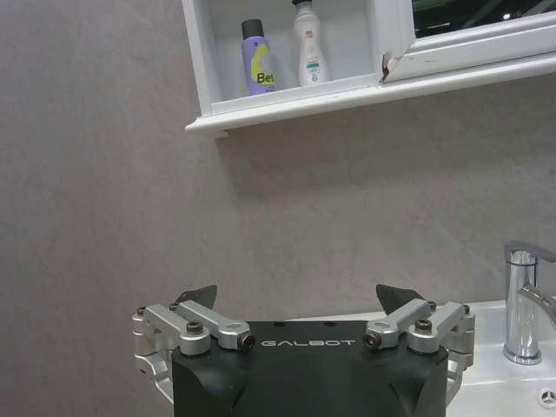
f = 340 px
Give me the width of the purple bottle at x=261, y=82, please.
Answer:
approximately 4.1 cm
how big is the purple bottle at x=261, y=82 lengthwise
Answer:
approximately 11.2 cm
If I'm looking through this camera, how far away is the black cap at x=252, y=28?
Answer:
approximately 53.0 cm
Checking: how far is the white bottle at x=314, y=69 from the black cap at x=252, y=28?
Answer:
approximately 11.5 cm
